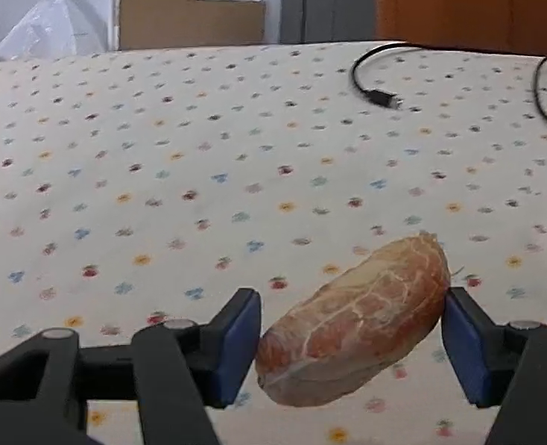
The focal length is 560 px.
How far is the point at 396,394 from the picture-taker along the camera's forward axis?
0.200 metres

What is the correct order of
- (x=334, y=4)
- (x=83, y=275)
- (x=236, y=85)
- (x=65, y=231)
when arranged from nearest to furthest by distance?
(x=83, y=275) → (x=65, y=231) → (x=236, y=85) → (x=334, y=4)

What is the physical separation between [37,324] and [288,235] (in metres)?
0.128

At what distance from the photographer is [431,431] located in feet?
0.613

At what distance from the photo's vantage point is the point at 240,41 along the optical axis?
1584mm

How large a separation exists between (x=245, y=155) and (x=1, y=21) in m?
1.657

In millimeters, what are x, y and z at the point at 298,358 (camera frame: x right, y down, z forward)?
(5, 33, 131)

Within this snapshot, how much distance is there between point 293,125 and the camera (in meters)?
0.361

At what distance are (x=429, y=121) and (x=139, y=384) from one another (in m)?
0.327

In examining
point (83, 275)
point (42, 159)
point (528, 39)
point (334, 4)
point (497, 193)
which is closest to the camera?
point (83, 275)

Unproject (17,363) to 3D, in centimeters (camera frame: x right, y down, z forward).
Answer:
(-4.6, 2.5, 8.9)

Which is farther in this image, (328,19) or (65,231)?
(328,19)

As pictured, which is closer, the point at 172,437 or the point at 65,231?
the point at 172,437

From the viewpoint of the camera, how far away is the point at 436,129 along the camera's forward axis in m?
0.358

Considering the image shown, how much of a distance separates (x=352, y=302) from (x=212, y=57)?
1.168 ft

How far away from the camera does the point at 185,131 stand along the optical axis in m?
0.355

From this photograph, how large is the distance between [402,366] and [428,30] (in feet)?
1.321

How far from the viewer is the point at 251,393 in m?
0.203

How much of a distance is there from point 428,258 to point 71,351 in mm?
97

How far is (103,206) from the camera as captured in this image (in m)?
0.293

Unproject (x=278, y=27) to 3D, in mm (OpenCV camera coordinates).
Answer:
(6, -591, 1631)

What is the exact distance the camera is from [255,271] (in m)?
0.255

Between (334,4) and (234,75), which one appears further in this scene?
(334,4)
